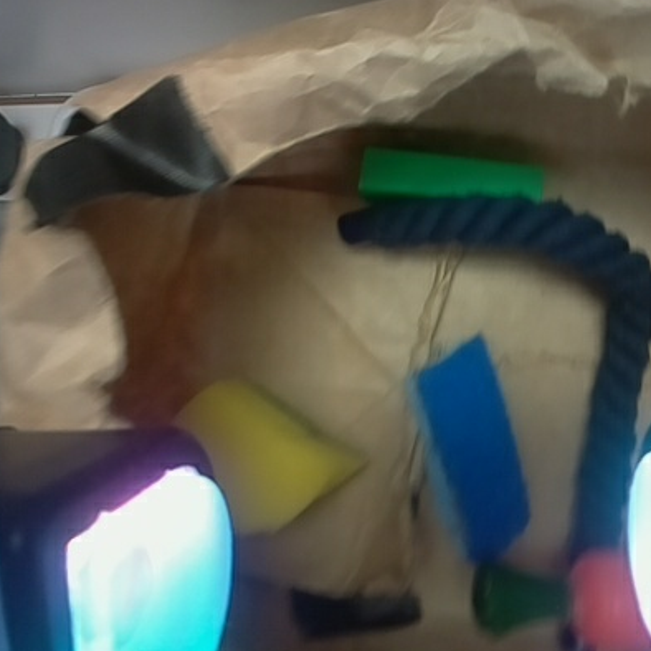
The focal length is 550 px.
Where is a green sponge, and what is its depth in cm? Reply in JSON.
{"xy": [451, 174], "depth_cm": 18.1}
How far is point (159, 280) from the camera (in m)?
0.193
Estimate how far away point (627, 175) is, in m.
0.198
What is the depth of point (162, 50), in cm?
21.1
